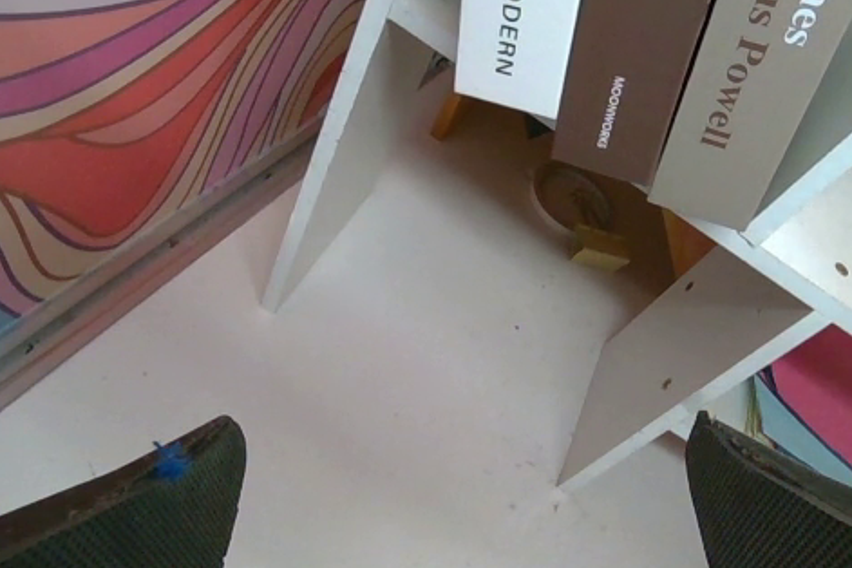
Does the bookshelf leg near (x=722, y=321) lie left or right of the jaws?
right
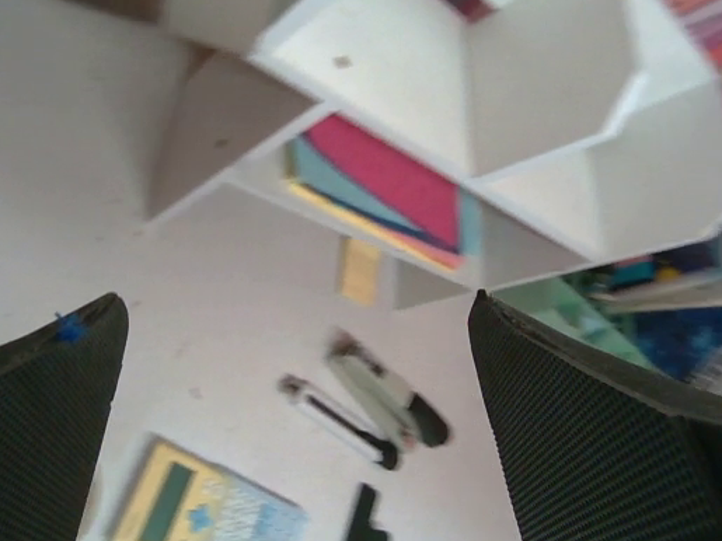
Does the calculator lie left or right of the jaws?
left
